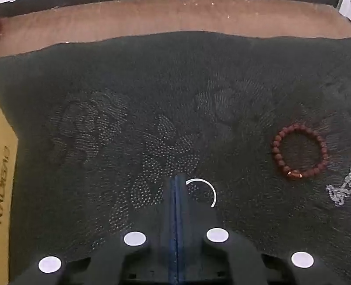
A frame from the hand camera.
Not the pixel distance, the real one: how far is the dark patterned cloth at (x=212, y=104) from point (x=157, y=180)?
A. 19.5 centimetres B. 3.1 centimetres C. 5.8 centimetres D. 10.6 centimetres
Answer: D
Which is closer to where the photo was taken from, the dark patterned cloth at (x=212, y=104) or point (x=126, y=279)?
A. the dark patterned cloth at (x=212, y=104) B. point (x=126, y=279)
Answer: B
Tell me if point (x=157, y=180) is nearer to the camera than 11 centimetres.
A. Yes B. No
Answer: B
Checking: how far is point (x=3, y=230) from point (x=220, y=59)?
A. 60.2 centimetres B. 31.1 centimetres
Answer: B
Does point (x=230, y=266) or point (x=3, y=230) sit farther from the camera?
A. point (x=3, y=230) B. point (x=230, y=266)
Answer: A
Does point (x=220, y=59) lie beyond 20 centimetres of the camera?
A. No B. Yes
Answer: B
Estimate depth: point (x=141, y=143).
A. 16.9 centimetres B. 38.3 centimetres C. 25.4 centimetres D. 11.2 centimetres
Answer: C
